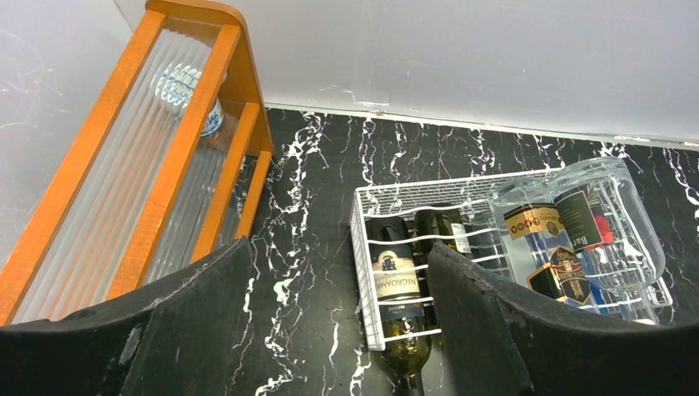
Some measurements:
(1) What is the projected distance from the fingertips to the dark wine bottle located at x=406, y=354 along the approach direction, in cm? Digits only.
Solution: 6.3
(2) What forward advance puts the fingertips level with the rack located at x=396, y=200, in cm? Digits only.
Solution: 25.0
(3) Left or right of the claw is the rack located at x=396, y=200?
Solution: right
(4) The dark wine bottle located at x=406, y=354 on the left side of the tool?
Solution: No.
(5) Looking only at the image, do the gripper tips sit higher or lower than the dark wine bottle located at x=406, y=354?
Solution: Higher.
